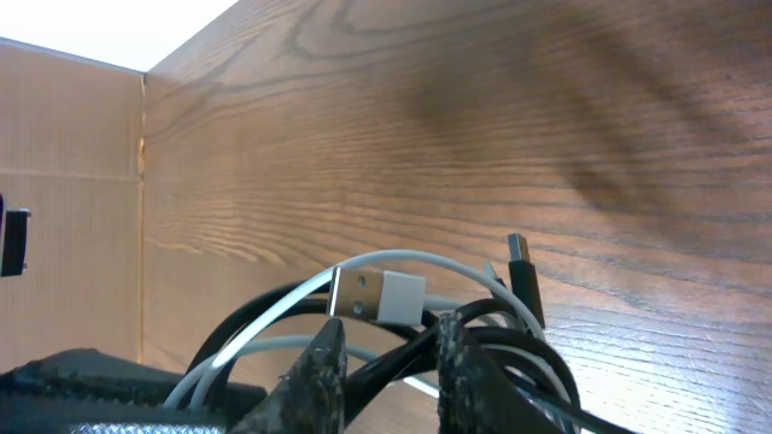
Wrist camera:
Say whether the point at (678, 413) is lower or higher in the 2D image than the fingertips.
Lower
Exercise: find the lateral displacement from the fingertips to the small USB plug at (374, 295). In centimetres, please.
Left 0.2cm
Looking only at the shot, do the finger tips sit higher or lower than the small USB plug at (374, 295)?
Lower
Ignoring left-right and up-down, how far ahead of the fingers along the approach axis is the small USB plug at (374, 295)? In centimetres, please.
1.8cm
